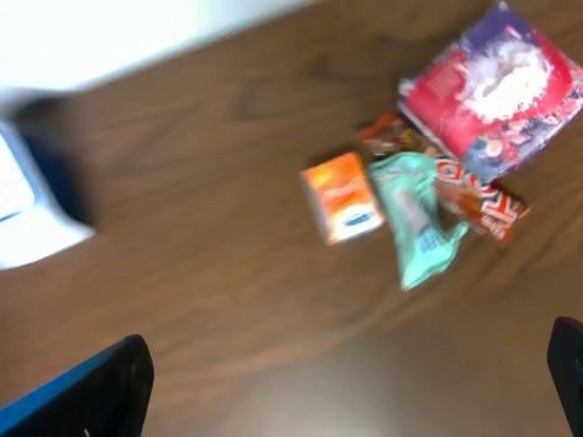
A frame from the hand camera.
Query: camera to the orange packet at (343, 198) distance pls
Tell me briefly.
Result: The distance between the lens and the orange packet at (343, 198) is 14.5 inches.
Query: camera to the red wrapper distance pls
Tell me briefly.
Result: The distance between the lens and the red wrapper is 14.0 inches.
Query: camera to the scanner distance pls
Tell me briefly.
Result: The distance between the lens and the scanner is 13.1 inches.
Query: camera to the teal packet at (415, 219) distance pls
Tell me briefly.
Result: The distance between the lens and the teal packet at (415, 219) is 13.7 inches.
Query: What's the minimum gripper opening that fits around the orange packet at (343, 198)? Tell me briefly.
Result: The width of the orange packet at (343, 198) is 2.3 inches.
